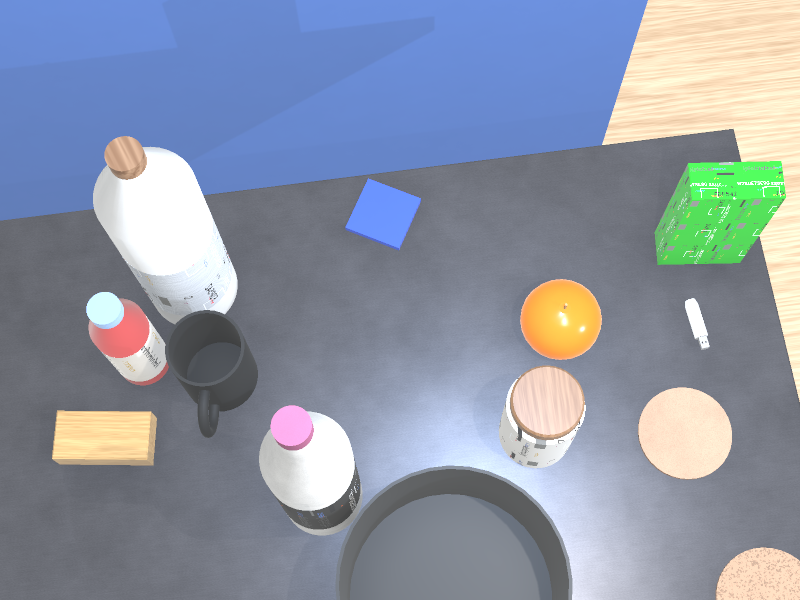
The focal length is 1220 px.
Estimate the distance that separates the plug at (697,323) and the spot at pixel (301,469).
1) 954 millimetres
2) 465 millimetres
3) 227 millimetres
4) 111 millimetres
2)
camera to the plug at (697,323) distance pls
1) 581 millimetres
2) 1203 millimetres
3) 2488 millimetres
2)
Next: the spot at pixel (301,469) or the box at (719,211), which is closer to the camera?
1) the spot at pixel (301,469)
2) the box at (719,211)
1)
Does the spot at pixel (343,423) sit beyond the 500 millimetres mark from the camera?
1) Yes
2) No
1)
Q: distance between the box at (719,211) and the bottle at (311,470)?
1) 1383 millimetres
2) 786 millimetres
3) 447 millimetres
3)
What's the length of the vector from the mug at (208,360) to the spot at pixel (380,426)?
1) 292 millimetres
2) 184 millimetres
2)
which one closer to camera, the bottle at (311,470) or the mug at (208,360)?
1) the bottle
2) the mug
1)
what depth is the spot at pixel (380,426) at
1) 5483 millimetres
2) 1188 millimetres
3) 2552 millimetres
2)
